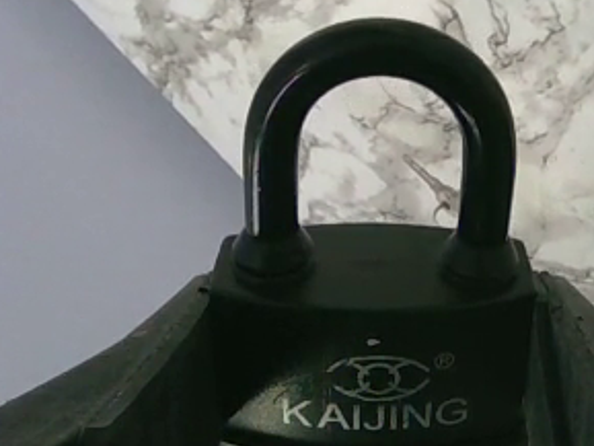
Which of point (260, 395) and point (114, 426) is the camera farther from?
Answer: Point (260, 395) is further away.
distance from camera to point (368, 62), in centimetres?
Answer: 11.9 cm from the camera.
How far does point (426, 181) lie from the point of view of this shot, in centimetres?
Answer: Maybe 46.3 cm.
